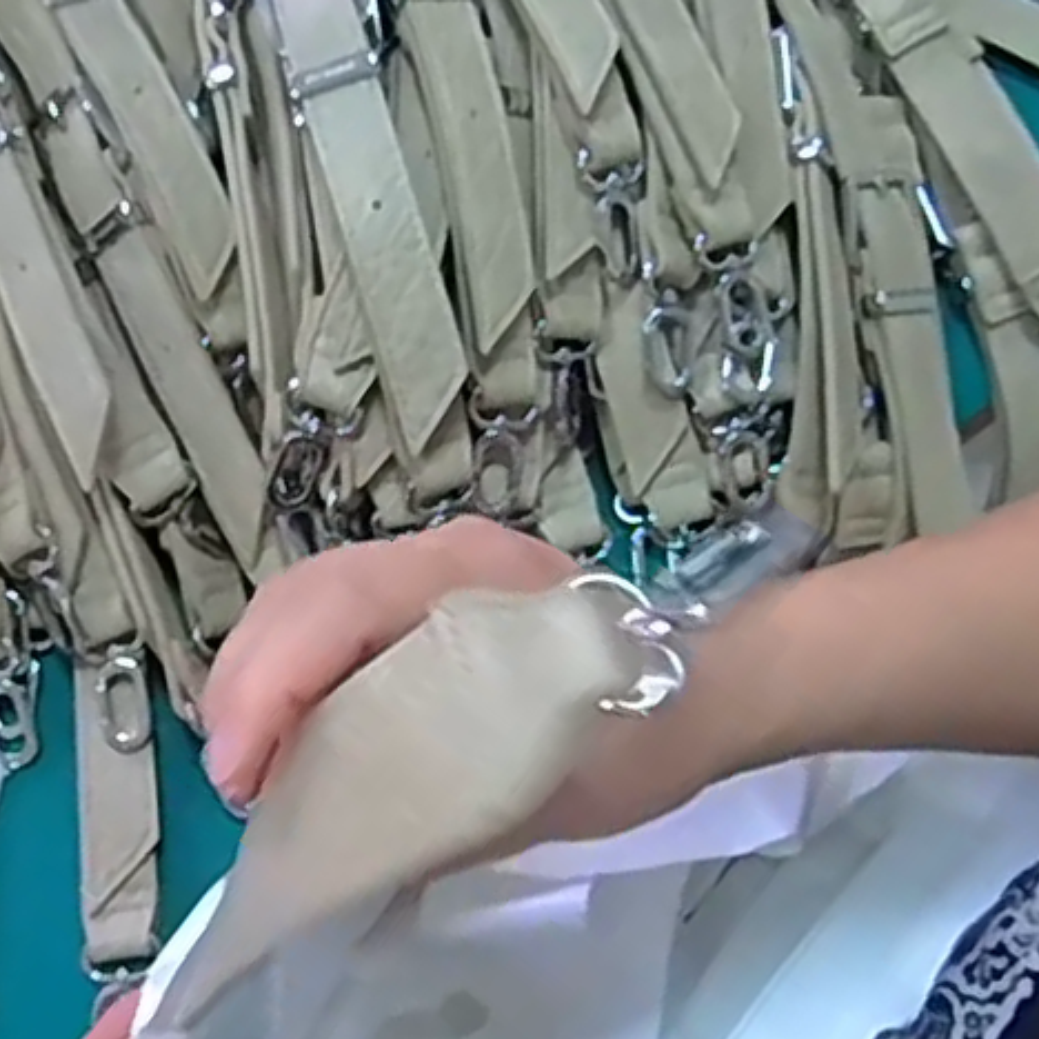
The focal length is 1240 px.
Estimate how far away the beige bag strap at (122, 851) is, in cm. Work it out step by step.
Edge pixels: (113, 647), (125, 983)
Physical size ≈ 10.8 cm
Size in the image = sqrt((125 - 113)^2 + (983 - 647)^2) = 336 px
Depth = focal length * physical size / size in the image = 1240 * 10.8 / 336 = 39.9 cm
